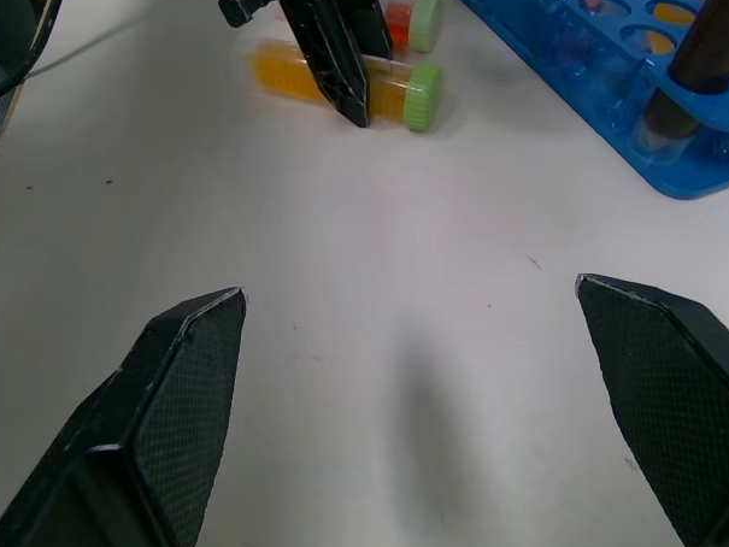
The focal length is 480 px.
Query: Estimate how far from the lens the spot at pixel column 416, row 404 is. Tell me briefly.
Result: Estimated at 16.4 cm.
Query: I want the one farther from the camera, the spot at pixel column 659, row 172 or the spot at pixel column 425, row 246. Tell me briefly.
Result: The spot at pixel column 659, row 172 is deeper.
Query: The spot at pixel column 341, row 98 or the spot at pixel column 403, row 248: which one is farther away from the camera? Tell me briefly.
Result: My answer is the spot at pixel column 341, row 98.
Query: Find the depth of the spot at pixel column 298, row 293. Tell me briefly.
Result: It's 18.9 cm away.
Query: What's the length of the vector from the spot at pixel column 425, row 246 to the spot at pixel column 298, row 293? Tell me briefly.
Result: Roughly 5.9 cm.
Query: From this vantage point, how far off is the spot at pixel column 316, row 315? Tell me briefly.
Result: Roughly 18.4 cm from the viewpoint.
